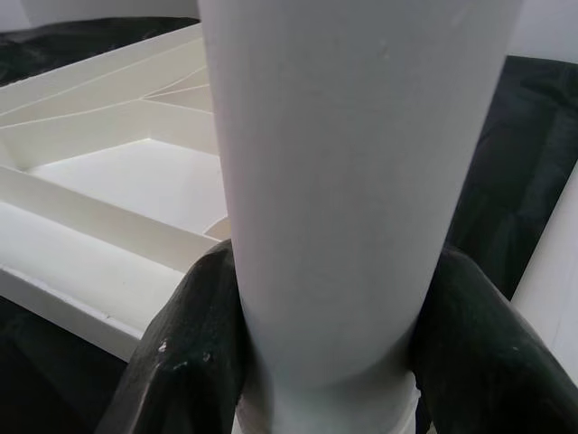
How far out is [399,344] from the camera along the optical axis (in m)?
0.065

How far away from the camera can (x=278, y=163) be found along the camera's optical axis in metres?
0.050

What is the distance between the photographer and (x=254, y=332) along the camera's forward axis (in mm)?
64

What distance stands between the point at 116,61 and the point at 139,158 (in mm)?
158

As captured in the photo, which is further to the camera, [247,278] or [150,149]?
[150,149]

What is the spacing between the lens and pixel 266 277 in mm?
57

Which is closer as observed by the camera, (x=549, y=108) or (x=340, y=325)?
(x=340, y=325)

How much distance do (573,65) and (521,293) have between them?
0.349 metres

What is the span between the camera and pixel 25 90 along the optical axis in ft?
0.939

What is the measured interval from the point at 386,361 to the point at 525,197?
20.2 centimetres

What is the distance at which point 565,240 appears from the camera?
0.186 metres

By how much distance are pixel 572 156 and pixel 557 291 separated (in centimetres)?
14.4

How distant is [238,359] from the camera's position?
0.065 m

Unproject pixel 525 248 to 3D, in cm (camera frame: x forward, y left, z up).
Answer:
(18.7, -12.2, -1.9)

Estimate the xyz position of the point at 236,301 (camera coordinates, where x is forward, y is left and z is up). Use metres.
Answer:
(0.064, 0.009, -0.015)

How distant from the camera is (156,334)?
0.058 m

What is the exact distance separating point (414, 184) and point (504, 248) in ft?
0.545

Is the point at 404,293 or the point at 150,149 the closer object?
the point at 404,293

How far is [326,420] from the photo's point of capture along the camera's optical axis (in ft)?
0.230

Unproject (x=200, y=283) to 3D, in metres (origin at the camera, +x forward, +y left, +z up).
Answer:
(0.063, 0.015, -0.012)
